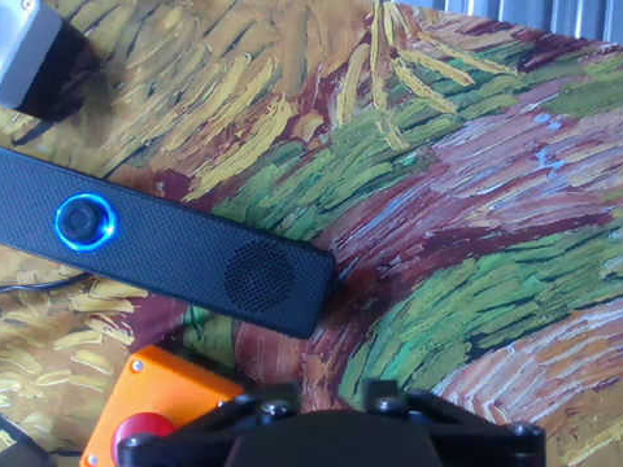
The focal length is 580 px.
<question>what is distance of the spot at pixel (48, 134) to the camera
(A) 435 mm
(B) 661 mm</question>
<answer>A</answer>
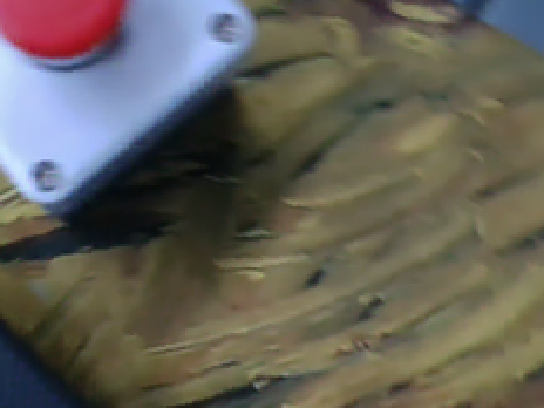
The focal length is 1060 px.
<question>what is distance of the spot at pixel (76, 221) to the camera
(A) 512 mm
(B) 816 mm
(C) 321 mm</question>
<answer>C</answer>
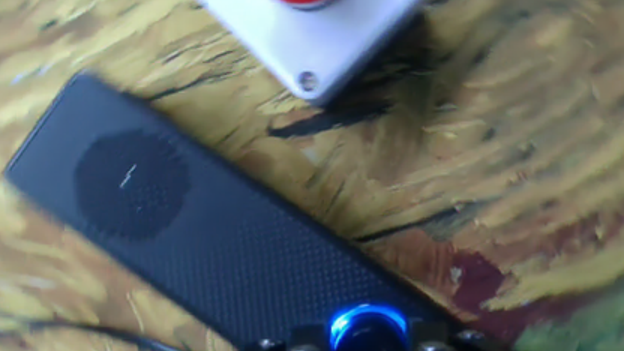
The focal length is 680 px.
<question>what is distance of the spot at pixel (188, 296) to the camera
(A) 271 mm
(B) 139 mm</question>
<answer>A</answer>
